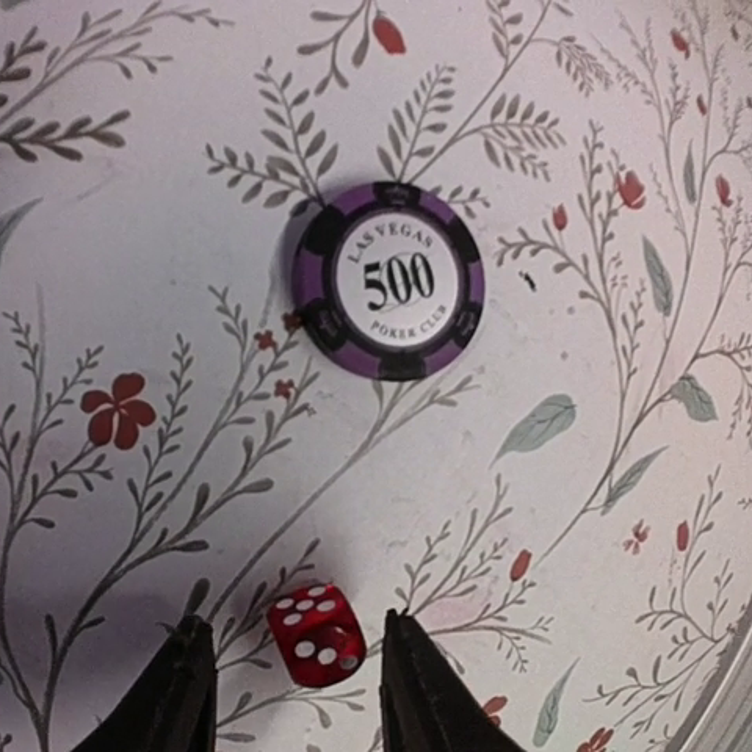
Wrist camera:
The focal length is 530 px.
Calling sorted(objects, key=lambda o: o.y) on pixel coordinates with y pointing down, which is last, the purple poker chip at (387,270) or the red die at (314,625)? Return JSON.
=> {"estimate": "the red die"}
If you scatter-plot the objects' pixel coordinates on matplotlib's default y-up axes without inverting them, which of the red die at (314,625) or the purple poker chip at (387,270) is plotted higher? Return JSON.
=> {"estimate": "the red die"}
